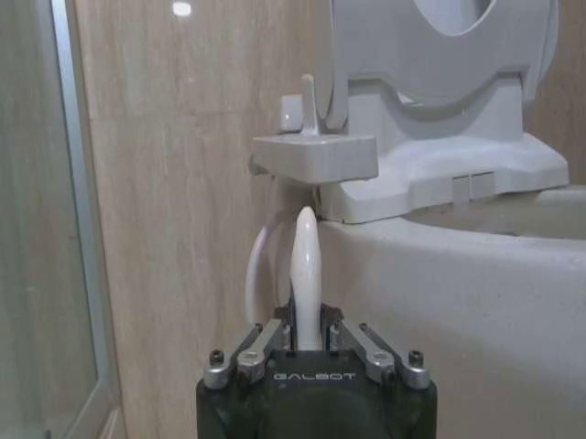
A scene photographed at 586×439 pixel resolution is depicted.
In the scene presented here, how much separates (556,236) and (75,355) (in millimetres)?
829

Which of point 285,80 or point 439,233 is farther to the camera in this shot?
point 285,80

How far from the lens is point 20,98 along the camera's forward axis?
0.51 m

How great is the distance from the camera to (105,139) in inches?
23.30

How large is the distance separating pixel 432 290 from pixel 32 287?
2.066 feet

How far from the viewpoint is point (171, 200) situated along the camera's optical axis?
62.7 cm

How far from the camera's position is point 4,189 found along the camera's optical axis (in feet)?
1.54

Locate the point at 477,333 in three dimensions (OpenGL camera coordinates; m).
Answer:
(0.135, -0.059, -0.218)

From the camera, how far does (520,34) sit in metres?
0.43

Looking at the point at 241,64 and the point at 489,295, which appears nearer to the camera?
the point at 489,295

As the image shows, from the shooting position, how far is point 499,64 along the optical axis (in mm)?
428

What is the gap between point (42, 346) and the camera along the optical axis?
520 millimetres

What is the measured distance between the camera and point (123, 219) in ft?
1.97

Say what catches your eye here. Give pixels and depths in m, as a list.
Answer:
- bowl (458, 301): 0.229 m

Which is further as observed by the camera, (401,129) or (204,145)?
(204,145)

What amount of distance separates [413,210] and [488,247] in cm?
16.6

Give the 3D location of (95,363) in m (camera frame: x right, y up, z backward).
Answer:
(-0.395, -0.200, -0.580)

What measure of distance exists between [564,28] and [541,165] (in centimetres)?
52.5
